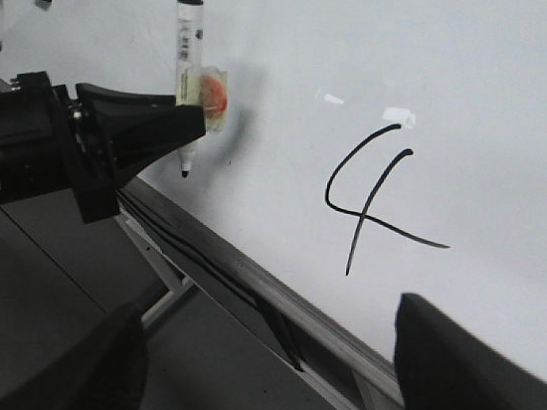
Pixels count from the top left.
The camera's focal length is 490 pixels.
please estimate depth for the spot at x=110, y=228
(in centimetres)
123.9 centimeters
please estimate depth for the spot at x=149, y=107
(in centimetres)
31.0 centimeters
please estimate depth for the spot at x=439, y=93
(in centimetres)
26.1 centimeters
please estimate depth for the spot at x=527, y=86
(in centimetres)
23.0 centimeters
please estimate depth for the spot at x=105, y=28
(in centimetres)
52.0 centimeters
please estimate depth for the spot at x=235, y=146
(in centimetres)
38.3 centimeters
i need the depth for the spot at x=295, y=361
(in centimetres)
73.3 centimeters
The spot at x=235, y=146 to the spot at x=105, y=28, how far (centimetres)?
24.7 centimeters
